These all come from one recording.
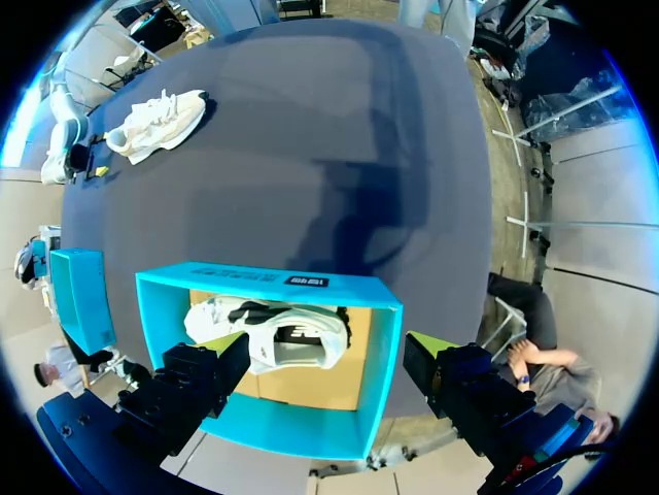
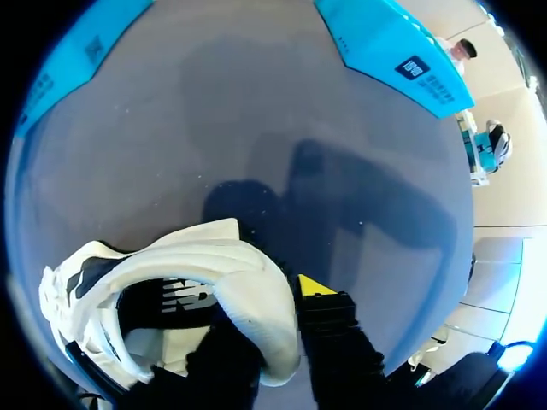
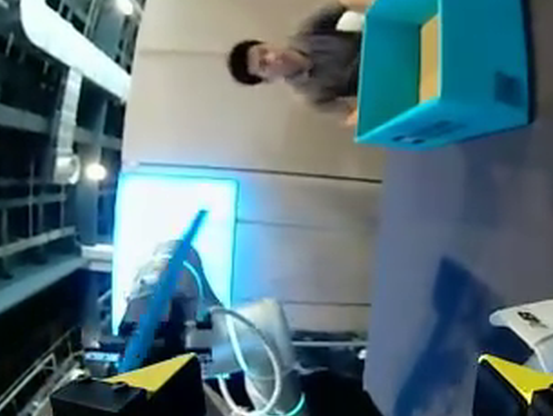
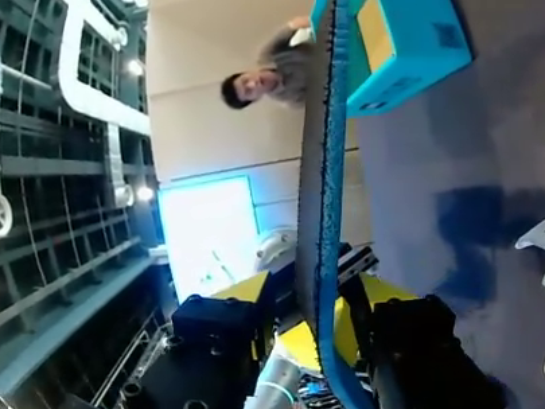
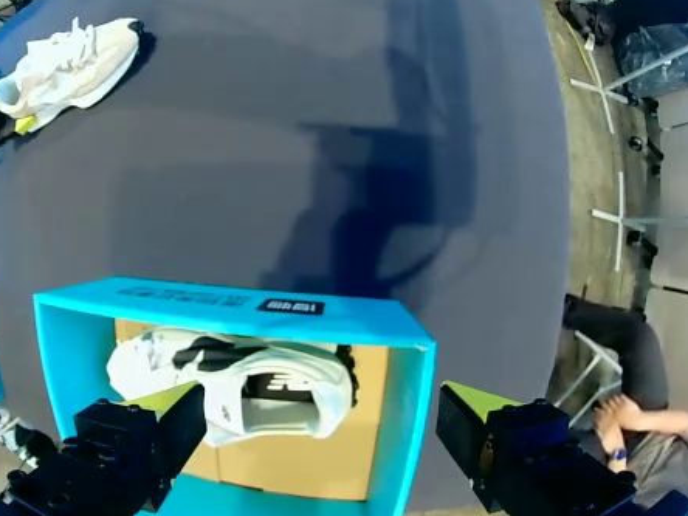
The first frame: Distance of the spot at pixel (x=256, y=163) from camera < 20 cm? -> No
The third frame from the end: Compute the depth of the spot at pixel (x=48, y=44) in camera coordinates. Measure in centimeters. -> 396.3
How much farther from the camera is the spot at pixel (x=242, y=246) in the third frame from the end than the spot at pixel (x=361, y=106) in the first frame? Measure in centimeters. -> 173.9
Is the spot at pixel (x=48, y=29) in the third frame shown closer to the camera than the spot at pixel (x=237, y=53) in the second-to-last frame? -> No
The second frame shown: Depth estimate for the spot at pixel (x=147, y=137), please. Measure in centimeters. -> 12.7
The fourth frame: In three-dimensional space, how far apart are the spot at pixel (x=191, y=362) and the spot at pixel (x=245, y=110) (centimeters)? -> 198.4
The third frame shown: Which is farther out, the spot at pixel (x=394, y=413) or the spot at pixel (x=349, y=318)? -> spot at pixel (x=349, y=318)
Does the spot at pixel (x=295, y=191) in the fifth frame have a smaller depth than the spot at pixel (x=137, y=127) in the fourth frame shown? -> Yes
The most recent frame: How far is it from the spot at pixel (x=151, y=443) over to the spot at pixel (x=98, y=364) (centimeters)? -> 36.7
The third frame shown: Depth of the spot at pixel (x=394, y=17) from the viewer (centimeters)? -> 73.8
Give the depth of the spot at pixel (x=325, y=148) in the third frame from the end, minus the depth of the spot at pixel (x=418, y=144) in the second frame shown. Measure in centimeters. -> 183.5
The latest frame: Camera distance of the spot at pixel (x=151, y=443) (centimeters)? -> 6.4
